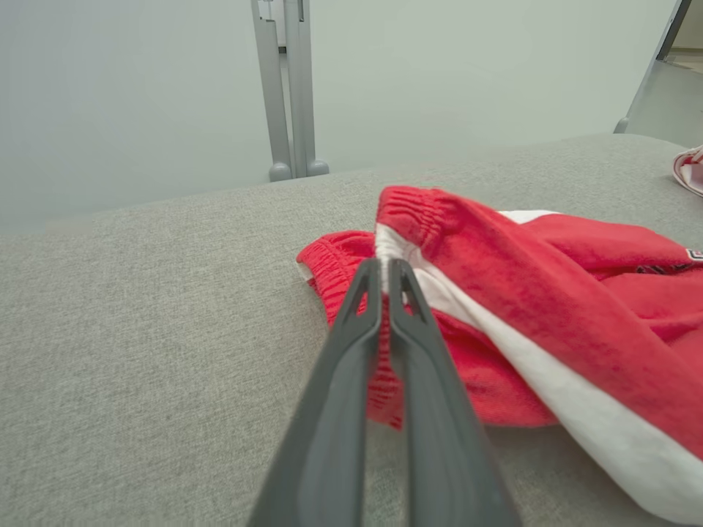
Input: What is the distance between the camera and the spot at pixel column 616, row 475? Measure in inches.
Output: The camera is 4.8in from the spot at pixel column 616, row 475.
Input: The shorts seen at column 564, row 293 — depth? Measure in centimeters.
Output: 11.3cm, roughly.
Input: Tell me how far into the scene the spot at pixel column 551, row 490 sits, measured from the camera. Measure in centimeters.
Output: The spot at pixel column 551, row 490 sits about 14.6cm away.
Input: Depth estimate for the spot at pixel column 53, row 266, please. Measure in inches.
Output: The camera is 9.8in from the spot at pixel column 53, row 266.
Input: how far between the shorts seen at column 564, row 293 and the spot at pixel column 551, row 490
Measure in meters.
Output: Somewhere around 0.095m.
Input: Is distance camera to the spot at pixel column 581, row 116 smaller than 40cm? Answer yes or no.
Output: no
